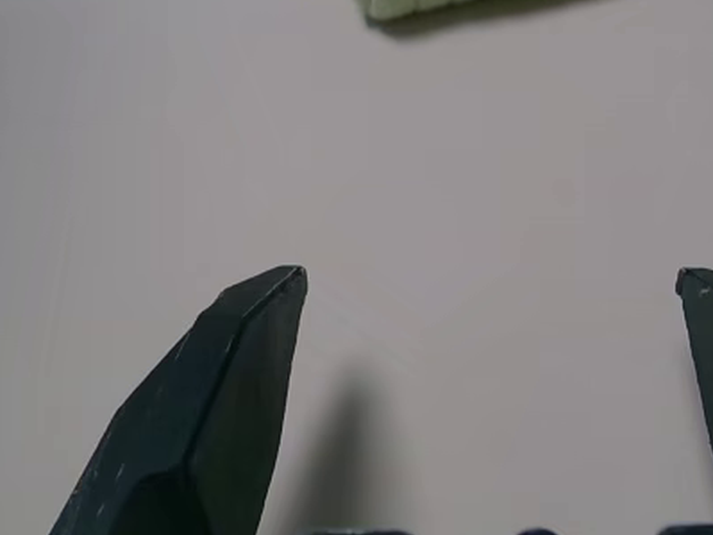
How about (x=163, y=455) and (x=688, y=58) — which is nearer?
(x=163, y=455)

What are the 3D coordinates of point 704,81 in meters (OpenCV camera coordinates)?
(0.093, -0.049, 0.179)

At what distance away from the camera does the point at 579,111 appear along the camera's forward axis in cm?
17.6

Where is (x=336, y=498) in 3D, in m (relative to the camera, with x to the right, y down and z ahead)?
(-0.003, 0.039, 0.121)

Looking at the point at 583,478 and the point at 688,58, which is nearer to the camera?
the point at 583,478

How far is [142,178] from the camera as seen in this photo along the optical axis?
0.173 metres

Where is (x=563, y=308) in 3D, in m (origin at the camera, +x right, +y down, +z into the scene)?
(0.042, 0.008, 0.140)

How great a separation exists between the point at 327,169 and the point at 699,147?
90 mm

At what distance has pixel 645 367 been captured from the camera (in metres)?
0.130

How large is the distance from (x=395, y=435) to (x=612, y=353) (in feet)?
0.145

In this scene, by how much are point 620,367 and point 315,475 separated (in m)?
0.059

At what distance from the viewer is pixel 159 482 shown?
0.255ft

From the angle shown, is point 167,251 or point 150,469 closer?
point 150,469

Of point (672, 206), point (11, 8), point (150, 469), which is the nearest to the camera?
point (150, 469)

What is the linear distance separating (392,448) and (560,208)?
67mm

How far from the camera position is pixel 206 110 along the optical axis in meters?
0.187

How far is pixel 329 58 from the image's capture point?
7.77 inches

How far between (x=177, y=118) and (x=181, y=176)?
0.022 metres

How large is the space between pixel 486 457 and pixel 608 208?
0.215ft

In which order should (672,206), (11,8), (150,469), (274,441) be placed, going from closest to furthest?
(150,469) < (274,441) < (672,206) < (11,8)

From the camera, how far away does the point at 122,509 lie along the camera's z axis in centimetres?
7.4

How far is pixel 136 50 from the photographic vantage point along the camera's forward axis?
206 millimetres

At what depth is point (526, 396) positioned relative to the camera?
0.424 ft
